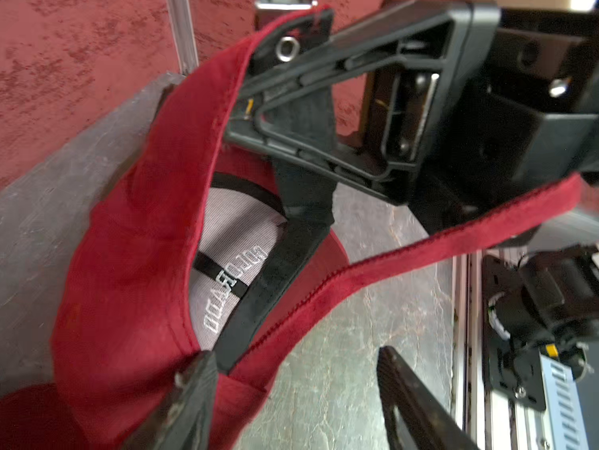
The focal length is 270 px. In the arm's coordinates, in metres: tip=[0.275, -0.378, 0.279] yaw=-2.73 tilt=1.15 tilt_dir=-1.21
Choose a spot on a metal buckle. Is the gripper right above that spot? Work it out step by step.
Metal buckle: at (284, 0)
Where the gripper would land: (270, 416)
Error right in the image: about -0.011 m (as if seen from straight overhead; perspective puts the point's pixel right of the landing spot)
Error up in the image: about 0.081 m
Image right, in the arm's axes = (cos(yaw), sin(yaw)) = (cos(-2.73), sin(-2.73)) = (-0.916, -0.400)
Image up, in the arm's axes = (-sin(yaw), cos(yaw)) = (0.400, -0.916)
Move = error right * image right + error up * image up = -0.011 * (-0.916, -0.400) + 0.081 * (0.400, -0.916) = (0.042, -0.070) m
New position = tip + move = (0.275, -0.378) + (0.042, -0.070) = (0.317, -0.448) m
Length of the move = sqrt(0.042^2 + (-0.070)^2) = 0.082 m
Lined up (within 0.02 m)? 0.082 >= 0.02, so no
